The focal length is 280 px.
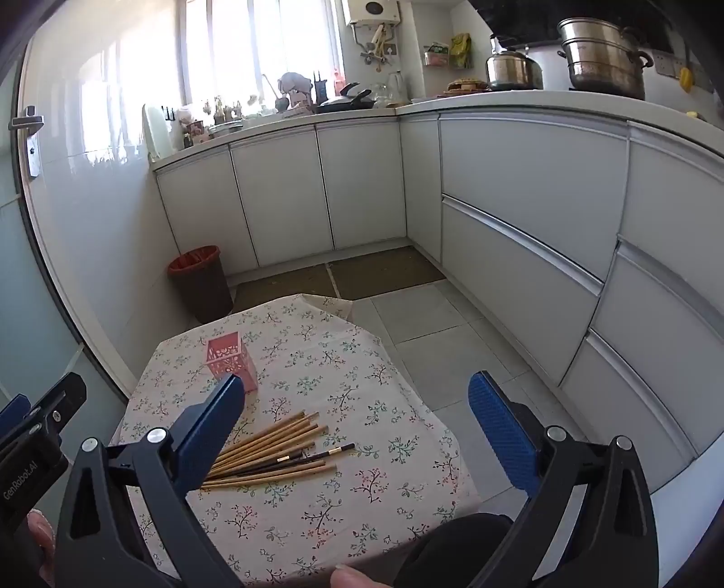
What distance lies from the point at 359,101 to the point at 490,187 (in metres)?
0.865

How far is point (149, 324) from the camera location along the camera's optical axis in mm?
853

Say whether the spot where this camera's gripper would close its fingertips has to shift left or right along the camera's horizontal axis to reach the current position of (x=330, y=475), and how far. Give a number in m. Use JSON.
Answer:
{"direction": "left", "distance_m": 0.042}

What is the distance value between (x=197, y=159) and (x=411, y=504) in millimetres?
1433

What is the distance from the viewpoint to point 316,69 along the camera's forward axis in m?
1.385

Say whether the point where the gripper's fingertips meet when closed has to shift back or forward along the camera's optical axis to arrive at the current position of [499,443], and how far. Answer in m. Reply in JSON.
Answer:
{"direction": "back", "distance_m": 0.048}

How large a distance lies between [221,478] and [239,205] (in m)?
1.180

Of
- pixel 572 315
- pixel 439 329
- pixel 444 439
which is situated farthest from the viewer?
pixel 439 329

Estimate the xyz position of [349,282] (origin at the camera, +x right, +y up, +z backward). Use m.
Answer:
(-0.037, 0.075, -1.336)

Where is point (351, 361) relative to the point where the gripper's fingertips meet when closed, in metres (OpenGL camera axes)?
(-0.012, -0.091, -0.428)

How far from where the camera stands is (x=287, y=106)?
57.44 inches

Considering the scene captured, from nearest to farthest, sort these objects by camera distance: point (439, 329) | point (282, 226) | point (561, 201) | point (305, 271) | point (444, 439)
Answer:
point (444, 439)
point (561, 201)
point (439, 329)
point (282, 226)
point (305, 271)

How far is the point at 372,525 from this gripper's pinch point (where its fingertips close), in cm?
31.2

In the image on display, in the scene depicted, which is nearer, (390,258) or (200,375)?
(200,375)

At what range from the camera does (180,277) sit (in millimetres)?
1023

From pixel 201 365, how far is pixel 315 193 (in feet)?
3.206

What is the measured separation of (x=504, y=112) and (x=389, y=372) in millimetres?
706

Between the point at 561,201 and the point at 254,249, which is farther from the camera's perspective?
the point at 254,249

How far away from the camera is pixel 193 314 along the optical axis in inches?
46.39

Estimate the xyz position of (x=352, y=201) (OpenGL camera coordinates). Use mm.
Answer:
(-23, 488, -1338)

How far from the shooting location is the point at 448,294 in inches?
45.78

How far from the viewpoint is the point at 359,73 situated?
1395 millimetres

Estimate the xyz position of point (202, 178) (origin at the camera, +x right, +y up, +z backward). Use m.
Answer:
(-0.730, 0.566, -1.078)

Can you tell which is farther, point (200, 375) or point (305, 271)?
point (305, 271)

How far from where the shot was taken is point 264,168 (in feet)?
3.755

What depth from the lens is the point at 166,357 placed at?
61.4cm
